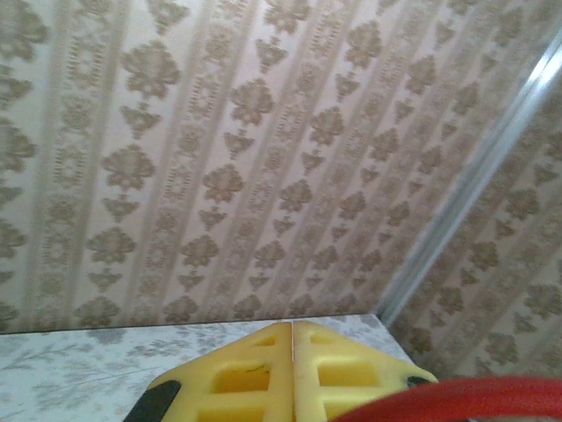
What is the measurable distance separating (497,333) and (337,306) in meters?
0.351

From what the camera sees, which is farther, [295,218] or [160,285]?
[295,218]

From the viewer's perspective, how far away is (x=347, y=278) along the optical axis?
2.754ft

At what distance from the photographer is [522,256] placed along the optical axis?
702 millimetres

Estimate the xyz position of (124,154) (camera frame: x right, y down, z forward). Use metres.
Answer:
(-0.211, -0.075, 0.475)

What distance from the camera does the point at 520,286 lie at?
698mm

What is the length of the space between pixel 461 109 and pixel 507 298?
401 millimetres

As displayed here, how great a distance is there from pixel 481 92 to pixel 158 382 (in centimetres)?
79.7

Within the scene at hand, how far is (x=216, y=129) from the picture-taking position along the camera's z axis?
0.509 m

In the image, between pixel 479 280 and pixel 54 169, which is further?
pixel 479 280

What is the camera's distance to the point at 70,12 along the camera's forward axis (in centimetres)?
37.3

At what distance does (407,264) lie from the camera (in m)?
0.904

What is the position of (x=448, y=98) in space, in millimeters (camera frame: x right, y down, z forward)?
(319, -213, 660)

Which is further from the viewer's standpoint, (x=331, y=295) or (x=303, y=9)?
(x=331, y=295)

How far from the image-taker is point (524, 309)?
68.7 centimetres

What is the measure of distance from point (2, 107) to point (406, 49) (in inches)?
22.14

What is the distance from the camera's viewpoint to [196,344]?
0.636 m
